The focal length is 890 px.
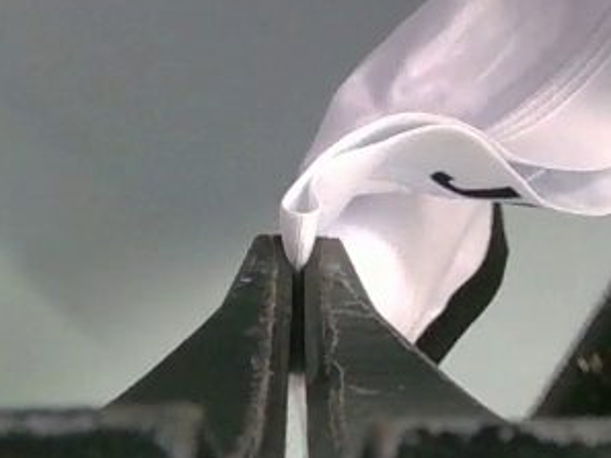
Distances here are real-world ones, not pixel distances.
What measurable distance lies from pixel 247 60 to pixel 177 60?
0.031 m

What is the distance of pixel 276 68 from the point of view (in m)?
0.391

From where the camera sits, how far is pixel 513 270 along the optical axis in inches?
15.48

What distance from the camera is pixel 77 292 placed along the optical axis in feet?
1.236

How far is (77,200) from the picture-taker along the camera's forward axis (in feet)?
1.245

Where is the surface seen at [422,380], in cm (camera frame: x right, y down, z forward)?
(1.1, 1.4, 8.7)

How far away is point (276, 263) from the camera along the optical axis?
0.126m

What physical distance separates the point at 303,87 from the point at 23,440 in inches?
14.30

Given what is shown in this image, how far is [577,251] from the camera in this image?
396mm

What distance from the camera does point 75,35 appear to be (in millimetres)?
384

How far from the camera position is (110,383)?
1.231 feet

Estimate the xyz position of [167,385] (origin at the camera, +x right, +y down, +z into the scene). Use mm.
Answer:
(-13, 15, 88)

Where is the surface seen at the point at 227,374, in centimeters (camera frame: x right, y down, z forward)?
(-0.8, 1.4, 8.8)

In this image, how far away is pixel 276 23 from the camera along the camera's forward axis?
1.287ft

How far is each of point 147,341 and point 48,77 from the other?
0.401 ft
